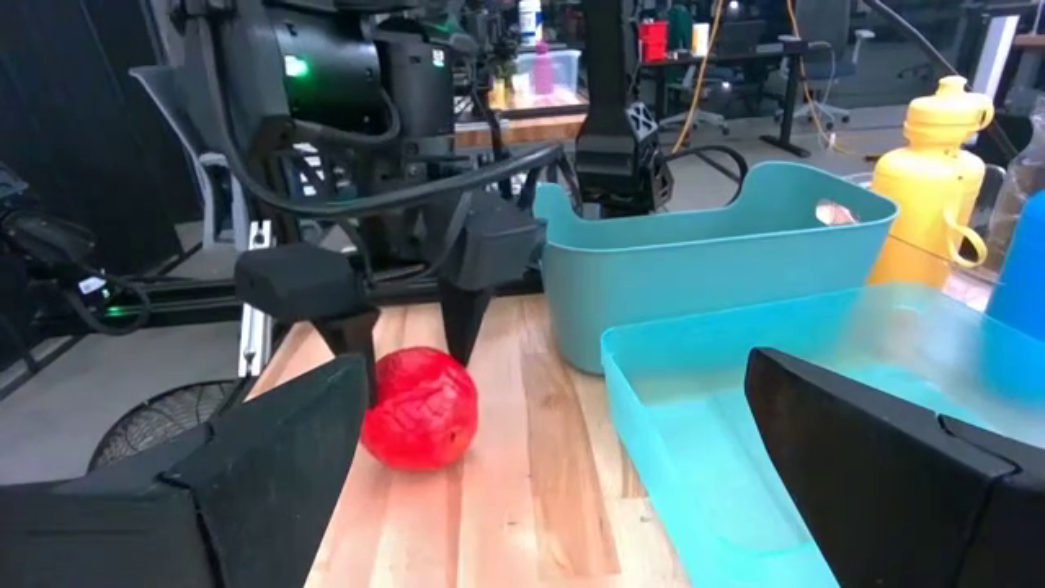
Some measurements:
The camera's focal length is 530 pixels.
more distant of the pull-tab lid / the red food - the pull-tab lid
the red food - width - 6.3 centimeters
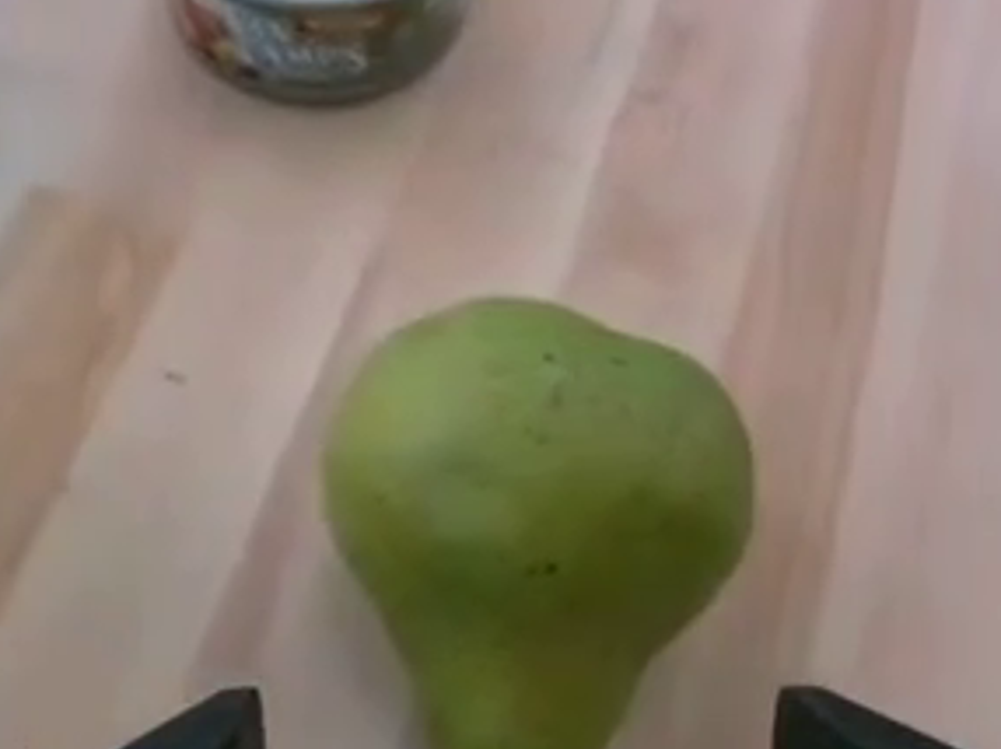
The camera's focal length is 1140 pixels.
the green pear - width - 7.1 centimeters
